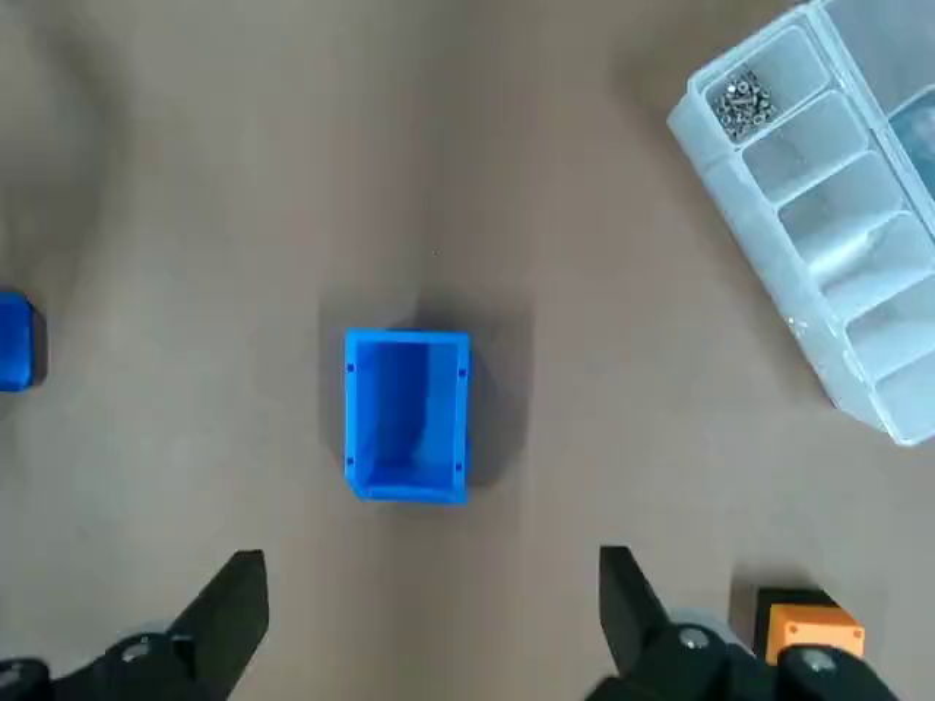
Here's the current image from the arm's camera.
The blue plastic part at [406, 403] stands 7.6 cm high.
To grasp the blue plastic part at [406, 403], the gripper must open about 11.3 cm.
